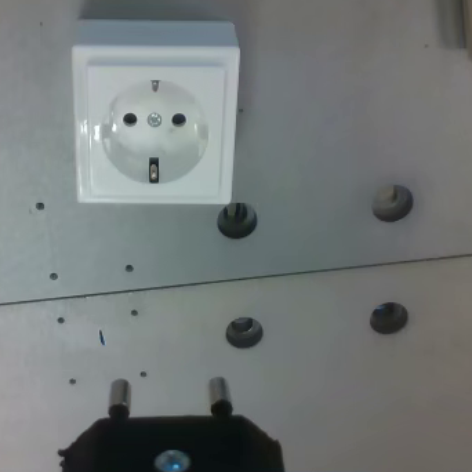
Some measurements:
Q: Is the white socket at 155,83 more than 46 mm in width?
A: yes
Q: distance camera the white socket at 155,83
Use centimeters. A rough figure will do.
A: Somewhere near 30 cm.
